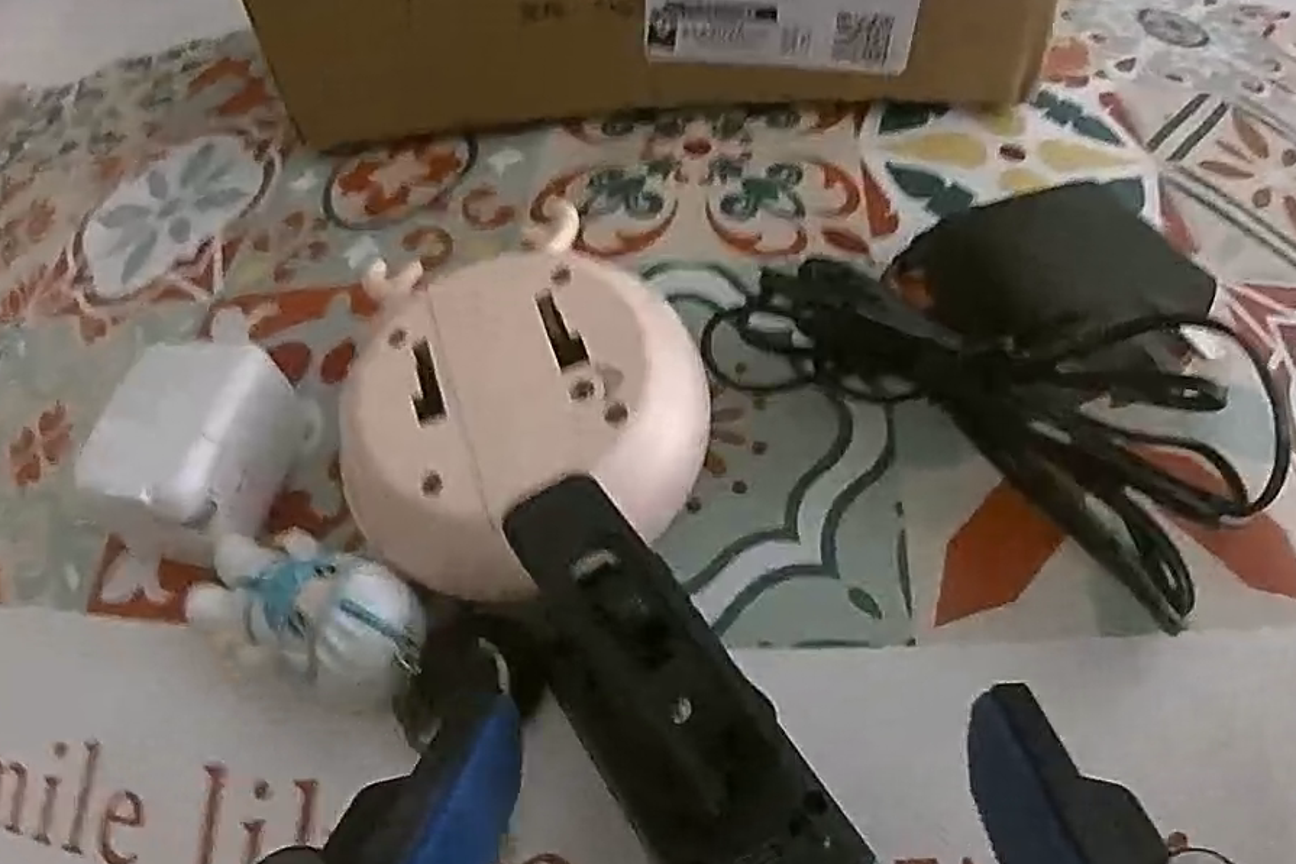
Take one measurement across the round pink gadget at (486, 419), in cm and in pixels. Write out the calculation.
True size ≈ 6.8 cm
Endpoints: (342, 476), (691, 339)
Size in the image = √((691 − 342)² + (476 − 339)²) = 375 px
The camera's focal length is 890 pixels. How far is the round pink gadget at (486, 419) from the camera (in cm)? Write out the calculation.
Distance from the camera = focal length × true size / size in the image = 890 × 6.8 / 375 = 16.1 cm
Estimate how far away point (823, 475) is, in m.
0.18
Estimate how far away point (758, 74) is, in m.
0.24
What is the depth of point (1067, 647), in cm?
15.6
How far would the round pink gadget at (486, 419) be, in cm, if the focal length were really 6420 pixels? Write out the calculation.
Distance from the camera = focal length × true size / size in the image = 6420 × 6.8 / 375 = 116.4 cm
